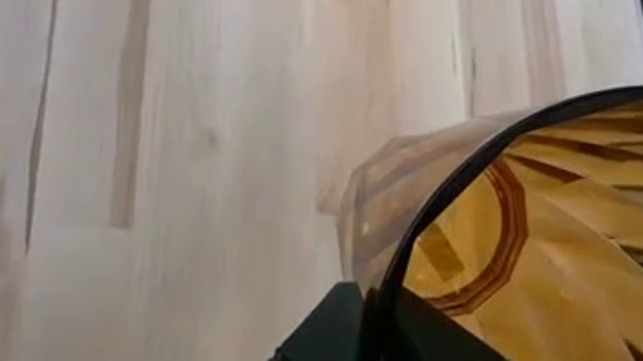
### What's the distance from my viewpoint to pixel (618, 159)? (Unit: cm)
12.2

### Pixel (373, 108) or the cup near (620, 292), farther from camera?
pixel (373, 108)

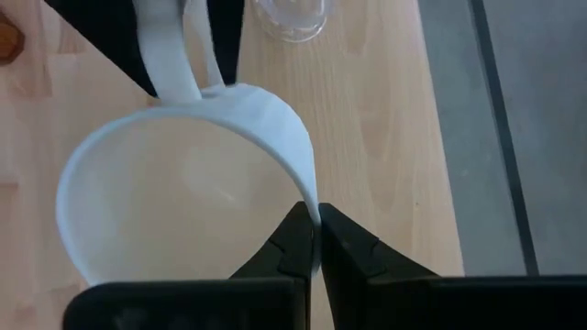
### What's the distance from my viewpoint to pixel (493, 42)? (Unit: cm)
152.0

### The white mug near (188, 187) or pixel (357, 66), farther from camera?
pixel (357, 66)

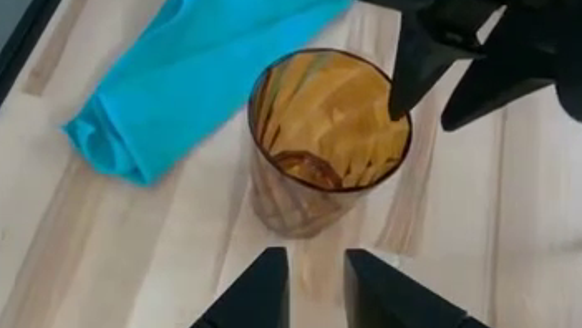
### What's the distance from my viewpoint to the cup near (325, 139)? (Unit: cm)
36.4

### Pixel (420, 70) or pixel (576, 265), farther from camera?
pixel (576, 265)

